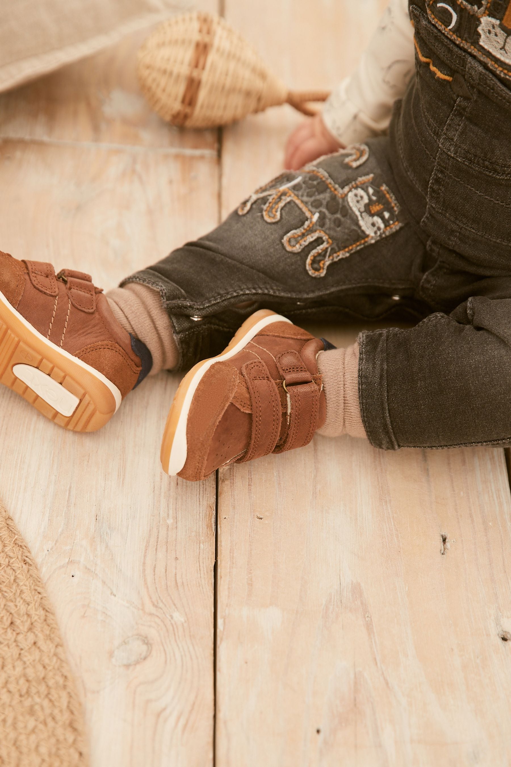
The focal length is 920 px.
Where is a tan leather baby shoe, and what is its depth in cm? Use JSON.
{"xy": [247, 400], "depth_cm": 51.5}
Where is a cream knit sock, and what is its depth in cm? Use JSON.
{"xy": [341, 392], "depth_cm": 54.2}
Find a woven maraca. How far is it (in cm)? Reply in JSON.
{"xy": [210, 75], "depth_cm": 66.4}
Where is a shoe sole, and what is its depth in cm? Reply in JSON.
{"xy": [191, 384], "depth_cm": 51.4}
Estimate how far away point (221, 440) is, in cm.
50.9
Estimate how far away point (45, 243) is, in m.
0.636
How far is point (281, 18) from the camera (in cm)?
79.9
